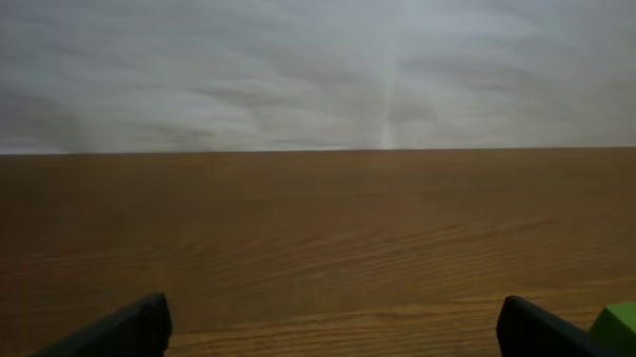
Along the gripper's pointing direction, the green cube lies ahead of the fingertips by 9.0 cm.
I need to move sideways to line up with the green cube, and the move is 17.8 cm right.
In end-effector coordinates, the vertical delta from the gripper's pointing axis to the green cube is 9.4 cm down.
